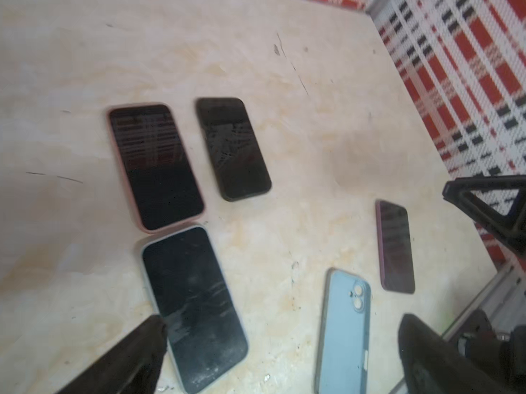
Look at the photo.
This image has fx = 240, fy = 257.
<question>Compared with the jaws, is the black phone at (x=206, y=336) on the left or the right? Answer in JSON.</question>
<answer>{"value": "left"}</answer>
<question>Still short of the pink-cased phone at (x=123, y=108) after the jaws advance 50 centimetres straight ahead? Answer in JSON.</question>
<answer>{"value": false}</answer>
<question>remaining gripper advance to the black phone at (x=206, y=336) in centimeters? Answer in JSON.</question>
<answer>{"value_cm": 10}</answer>
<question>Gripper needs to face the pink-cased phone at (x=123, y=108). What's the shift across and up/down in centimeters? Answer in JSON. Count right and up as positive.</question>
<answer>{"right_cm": -19, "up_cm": 4}</answer>
